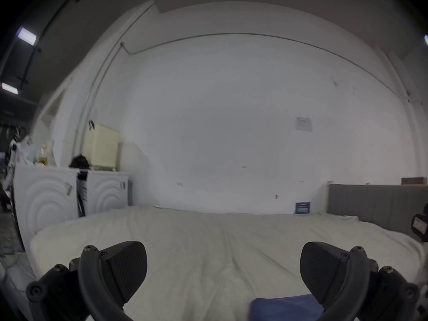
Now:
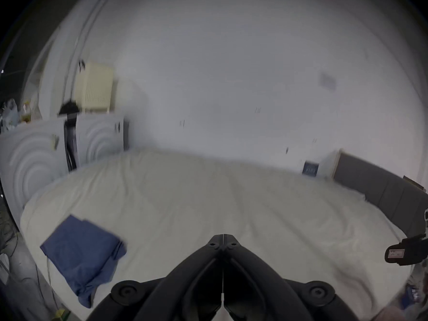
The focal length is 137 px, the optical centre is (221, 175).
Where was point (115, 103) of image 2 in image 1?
[120, 163]
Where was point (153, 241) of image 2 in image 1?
[153, 273]
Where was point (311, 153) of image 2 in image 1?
[300, 194]
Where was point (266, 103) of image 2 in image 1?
[250, 157]
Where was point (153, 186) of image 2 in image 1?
[154, 236]
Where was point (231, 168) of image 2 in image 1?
[225, 220]
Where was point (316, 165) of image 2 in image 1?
[308, 203]
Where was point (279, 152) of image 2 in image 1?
[269, 199]
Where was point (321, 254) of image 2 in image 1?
hidden
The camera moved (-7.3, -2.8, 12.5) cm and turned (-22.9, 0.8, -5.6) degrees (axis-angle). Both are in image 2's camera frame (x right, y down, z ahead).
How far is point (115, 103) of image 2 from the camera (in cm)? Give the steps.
In image 1: (120, 163)
Lens distortion: too large to triangulate
Depth ≈ 110.0 cm
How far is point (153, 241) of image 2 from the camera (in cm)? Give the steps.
In image 1: (153, 273)
Lens distortion: too large to triangulate
Depth ≈ 30.0 cm
